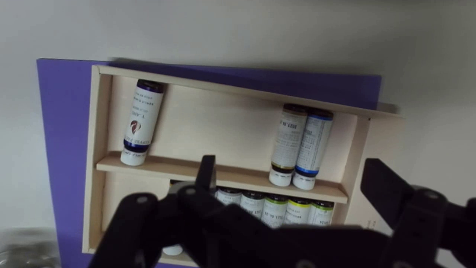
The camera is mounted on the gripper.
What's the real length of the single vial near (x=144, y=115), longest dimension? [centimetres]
8.0 centimetres
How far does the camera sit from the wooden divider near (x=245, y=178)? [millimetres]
269 millimetres
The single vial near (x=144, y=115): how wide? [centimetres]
2.3 centimetres
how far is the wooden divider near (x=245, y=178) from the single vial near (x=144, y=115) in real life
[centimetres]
11.2 centimetres
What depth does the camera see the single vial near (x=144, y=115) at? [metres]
0.242 metres
